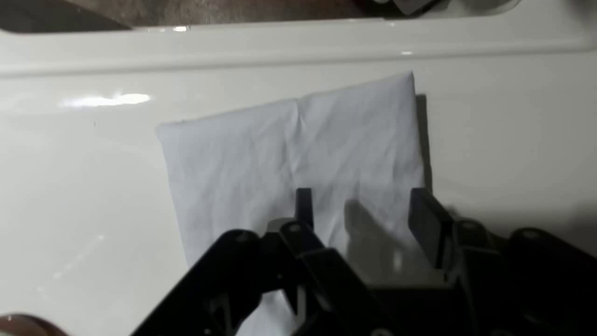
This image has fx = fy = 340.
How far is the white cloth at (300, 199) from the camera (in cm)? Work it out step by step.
Actual size ≈ 16.7 cm
Opposite edges: (179, 226), (422, 174)
Size in pixels = √((422 - 179)² + (226 - 174)²) = 249 px
Depth = focal length · actual size / size in pixels = 340 · 16.7 / 249 = 22.8 cm
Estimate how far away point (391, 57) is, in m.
0.240
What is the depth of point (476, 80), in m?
0.235
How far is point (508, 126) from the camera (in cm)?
24.2
